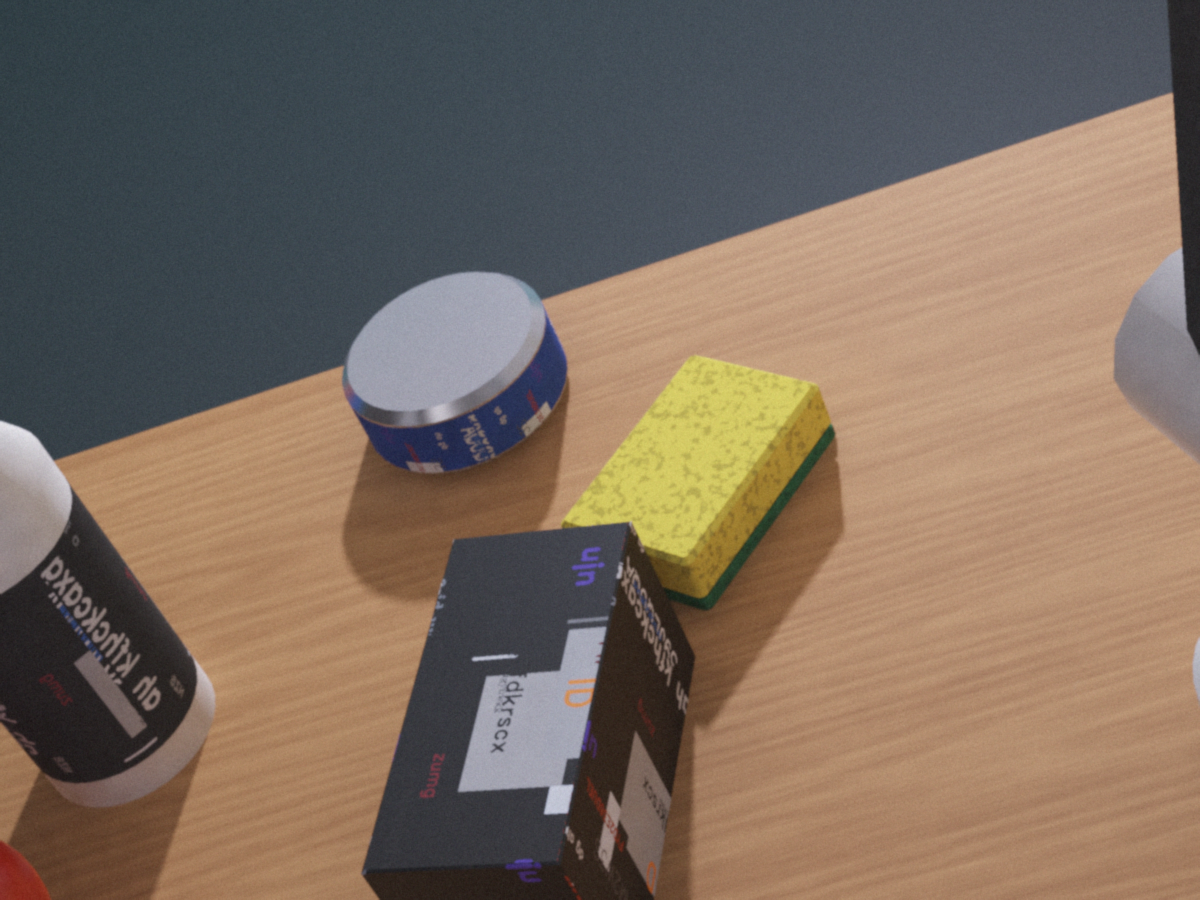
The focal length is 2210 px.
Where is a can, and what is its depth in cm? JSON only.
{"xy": [455, 372], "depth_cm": 84.1}
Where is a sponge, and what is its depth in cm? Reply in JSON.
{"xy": [709, 472], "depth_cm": 76.9}
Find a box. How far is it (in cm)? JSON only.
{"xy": [538, 726], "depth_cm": 65.4}
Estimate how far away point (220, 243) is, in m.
2.398
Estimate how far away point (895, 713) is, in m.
0.705
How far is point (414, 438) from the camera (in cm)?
83.9
